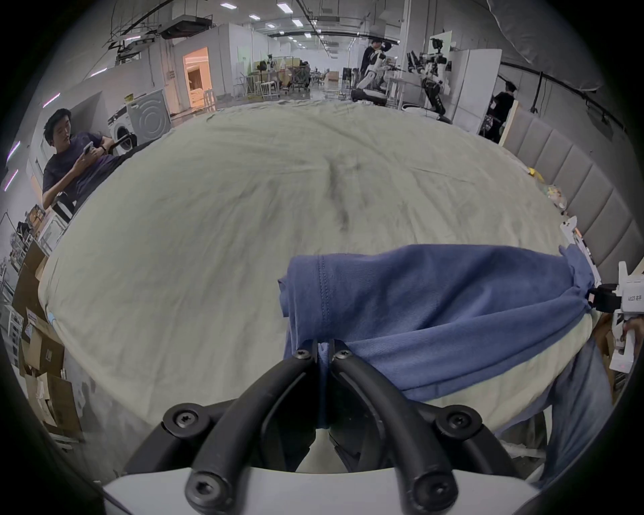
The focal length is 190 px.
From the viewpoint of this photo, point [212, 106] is 371 centimeters away.
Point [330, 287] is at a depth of 12 centimeters.
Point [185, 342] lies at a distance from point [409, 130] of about 69 centimeters.
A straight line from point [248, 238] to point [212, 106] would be 636 centimeters long.
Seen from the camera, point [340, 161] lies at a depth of 28 centimeters.
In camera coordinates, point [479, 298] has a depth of 13 centimeters.
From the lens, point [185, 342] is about 12 centimeters away.
